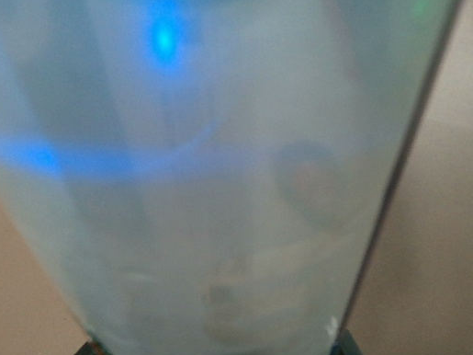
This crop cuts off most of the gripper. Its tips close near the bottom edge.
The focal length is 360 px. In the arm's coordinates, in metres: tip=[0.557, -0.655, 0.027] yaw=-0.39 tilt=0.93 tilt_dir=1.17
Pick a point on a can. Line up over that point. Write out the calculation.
Can: pixel (217, 221)
Where the gripper would land: (225, 351)
Gap right in the image ≈ 0.001 m
Gap up in the image ≈ 0.009 m
Image right, in the arm's axes = (cos(yaw), sin(yaw)) = (cos(-0.39), sin(-0.39)) = (0.925, -0.380)
Image up, in the arm's axes = (-sin(yaw), cos(yaw)) = (0.380, 0.925)
Move = gap right * image right + gap up * image up = 0.001 * (0.925, -0.380) + 0.009 * (0.380, 0.925) = (0.004, 0.008) m
New position = tip + move = (0.557, -0.655) + (0.004, 0.008) = (0.561, -0.647) m
Length of the move = sqrt(0.004^2 + 0.008^2) = 0.009 m
Lined up already (within 0.02 m)? 0.009 < 0.02, so yes
